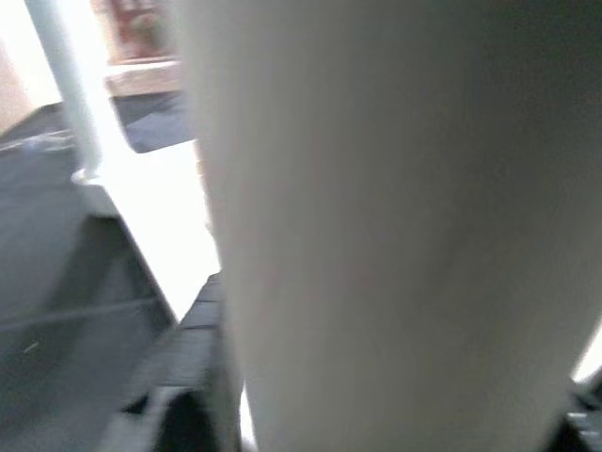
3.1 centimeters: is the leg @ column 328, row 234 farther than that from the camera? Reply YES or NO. YES
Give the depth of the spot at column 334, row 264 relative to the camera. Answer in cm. Around 5.7 centimeters.
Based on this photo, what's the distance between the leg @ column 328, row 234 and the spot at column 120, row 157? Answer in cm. 32.1 centimeters
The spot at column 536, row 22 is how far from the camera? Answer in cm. Its depth is about 4.6 centimeters.
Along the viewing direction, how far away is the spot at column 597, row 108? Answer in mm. I'd say 51 millimeters.
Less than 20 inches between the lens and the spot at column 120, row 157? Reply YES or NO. YES
